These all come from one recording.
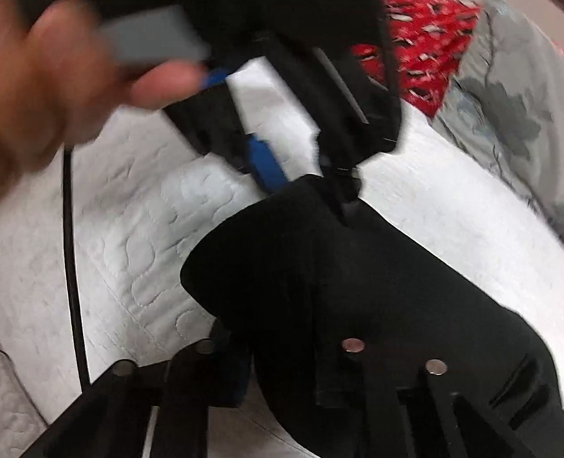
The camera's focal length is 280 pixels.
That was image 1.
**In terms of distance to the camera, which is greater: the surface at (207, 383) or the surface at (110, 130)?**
The surface at (110, 130).

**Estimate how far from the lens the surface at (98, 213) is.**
147 mm.

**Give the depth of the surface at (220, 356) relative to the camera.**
79 mm.

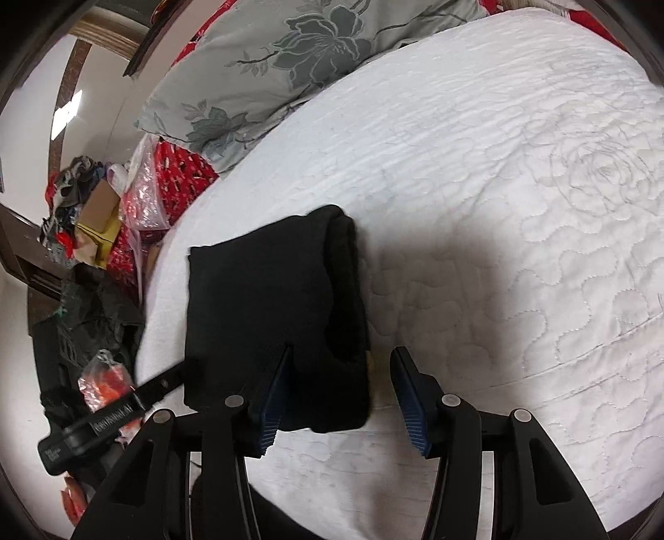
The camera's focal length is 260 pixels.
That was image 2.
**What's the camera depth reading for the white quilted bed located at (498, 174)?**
121 mm.

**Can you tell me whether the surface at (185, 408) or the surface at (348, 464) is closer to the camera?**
The surface at (348, 464).

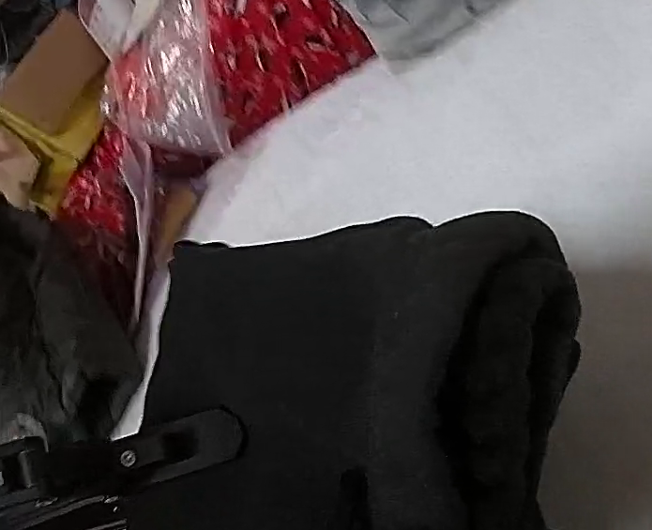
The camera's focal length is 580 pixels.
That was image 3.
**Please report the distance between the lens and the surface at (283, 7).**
584 mm.

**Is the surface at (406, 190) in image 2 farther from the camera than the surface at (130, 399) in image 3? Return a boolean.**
False

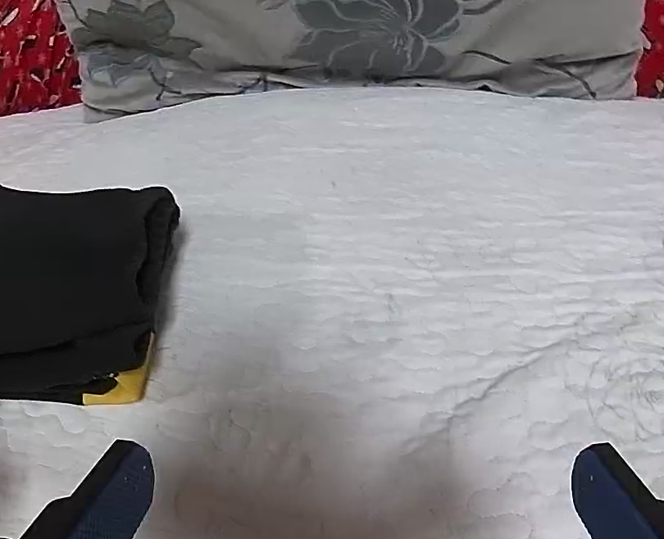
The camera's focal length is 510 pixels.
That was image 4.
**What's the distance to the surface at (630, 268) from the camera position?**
291 mm.

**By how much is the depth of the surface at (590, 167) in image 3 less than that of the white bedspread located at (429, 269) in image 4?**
86 mm.

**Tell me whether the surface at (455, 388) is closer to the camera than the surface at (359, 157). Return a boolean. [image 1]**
True

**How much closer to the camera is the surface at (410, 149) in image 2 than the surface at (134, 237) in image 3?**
798 mm.

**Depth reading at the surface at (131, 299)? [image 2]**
651 mm.

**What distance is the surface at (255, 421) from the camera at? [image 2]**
71 mm.

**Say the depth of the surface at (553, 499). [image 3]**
164 mm.

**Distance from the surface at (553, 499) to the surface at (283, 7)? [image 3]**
564 mm.

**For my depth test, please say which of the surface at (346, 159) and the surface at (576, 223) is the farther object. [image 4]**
The surface at (346, 159).

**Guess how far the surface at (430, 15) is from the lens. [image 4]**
430 mm.

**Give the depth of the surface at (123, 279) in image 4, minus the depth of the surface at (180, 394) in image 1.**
184 mm.

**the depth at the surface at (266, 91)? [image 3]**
715 mm.

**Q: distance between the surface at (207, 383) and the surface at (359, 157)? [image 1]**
98 mm.

